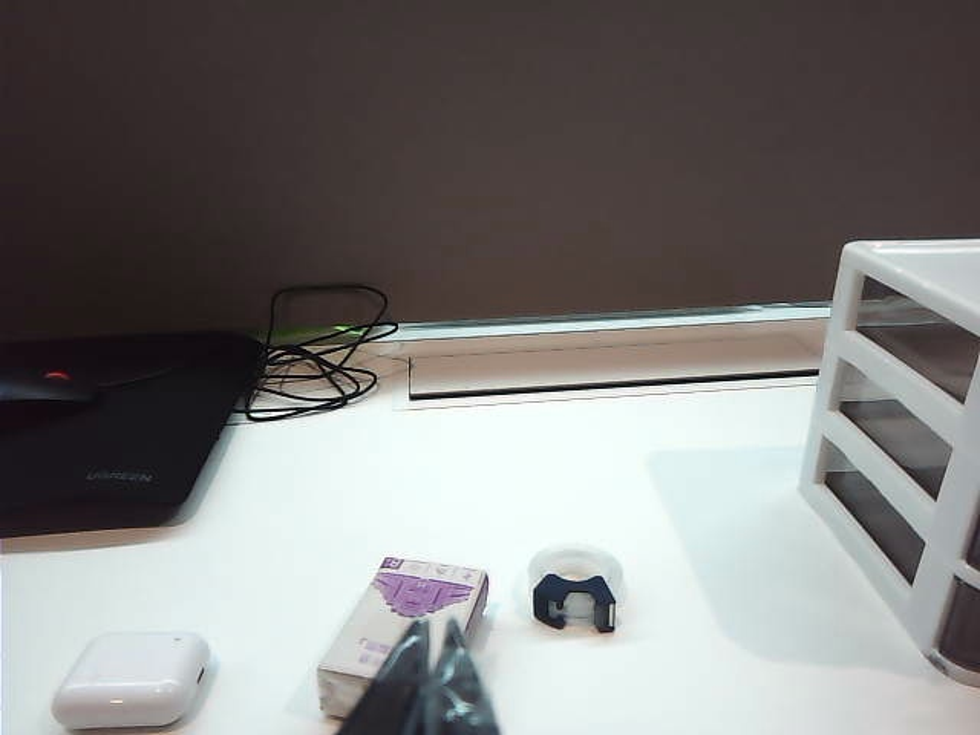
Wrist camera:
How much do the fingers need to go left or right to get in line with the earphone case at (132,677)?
left: 14.1 centimetres
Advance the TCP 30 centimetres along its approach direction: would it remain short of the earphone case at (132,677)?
no
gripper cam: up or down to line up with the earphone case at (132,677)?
down
